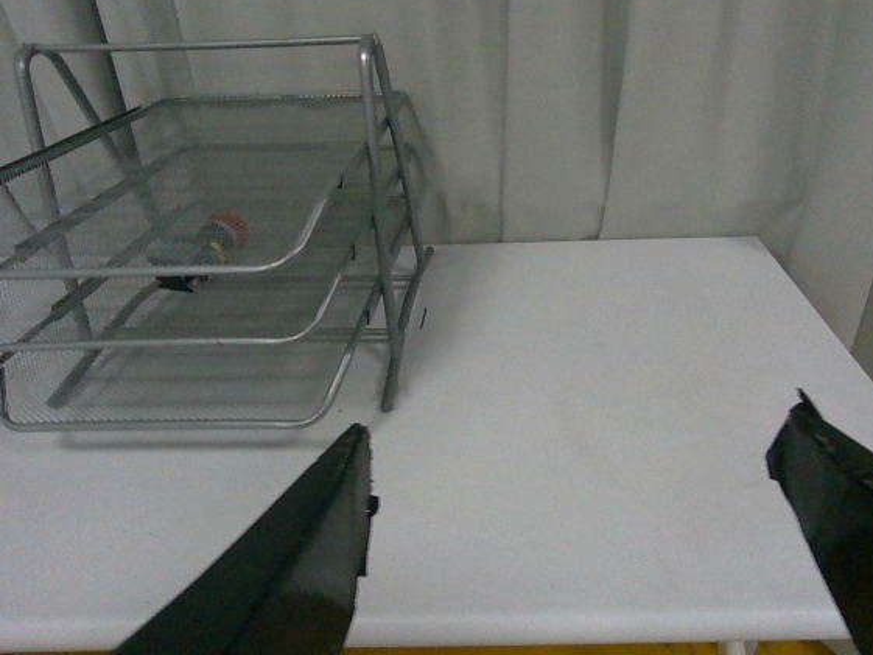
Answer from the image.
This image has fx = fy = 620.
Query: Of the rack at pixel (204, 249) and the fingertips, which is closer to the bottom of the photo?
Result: The fingertips.
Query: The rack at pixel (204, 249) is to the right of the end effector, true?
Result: No.
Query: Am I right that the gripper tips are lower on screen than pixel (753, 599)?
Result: No.
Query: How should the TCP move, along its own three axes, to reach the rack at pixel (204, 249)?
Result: Left by 0.218 m / down by 0.126 m / forward by 0.318 m.
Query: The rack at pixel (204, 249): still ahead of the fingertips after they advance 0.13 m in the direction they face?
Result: Yes.
